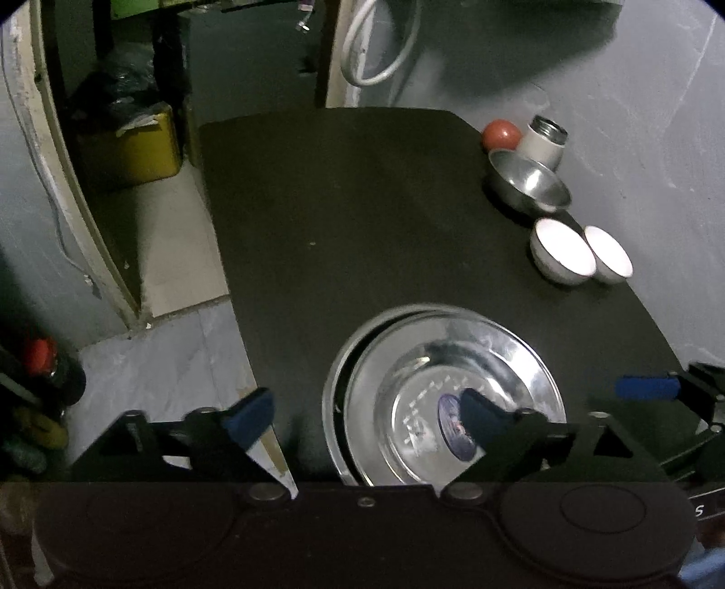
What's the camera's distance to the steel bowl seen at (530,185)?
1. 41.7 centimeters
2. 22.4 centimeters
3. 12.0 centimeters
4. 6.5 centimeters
1. 41.7 centimeters
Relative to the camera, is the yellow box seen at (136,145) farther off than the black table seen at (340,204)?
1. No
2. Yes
2. Yes
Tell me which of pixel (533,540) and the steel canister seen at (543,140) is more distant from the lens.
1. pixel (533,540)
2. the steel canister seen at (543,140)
2. the steel canister seen at (543,140)
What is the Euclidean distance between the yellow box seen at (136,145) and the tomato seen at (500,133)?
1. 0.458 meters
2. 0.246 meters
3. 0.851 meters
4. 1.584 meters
4. 1.584 meters
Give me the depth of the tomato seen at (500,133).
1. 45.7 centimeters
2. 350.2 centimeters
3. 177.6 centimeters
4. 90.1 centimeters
1. 45.7 centimeters
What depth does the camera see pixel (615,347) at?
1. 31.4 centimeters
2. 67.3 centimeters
1. 31.4 centimeters
